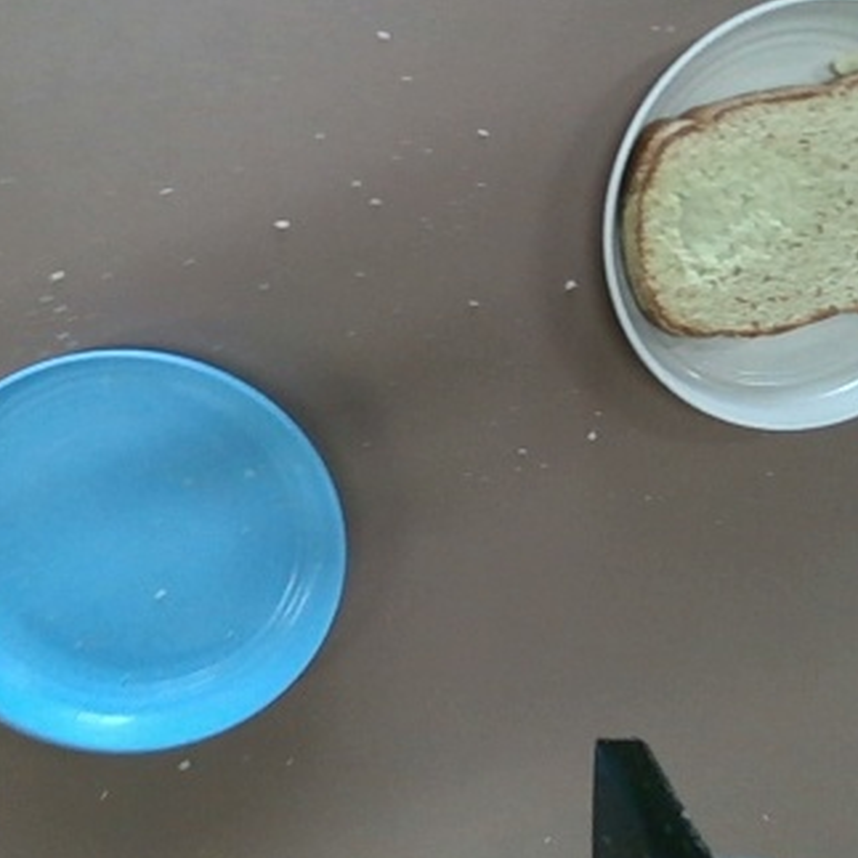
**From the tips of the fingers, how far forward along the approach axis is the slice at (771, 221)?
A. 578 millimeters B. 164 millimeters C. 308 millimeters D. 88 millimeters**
C. 308 millimeters

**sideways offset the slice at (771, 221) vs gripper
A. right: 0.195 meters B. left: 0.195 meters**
A. right: 0.195 meters

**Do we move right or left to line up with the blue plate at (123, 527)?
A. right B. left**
B. left

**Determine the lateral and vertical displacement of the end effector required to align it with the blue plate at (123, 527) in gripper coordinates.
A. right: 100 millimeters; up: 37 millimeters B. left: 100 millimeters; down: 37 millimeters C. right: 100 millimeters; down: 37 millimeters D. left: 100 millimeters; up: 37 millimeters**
B. left: 100 millimeters; down: 37 millimeters

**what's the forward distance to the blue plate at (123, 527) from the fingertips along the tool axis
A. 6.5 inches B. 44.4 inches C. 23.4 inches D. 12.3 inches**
D. 12.3 inches

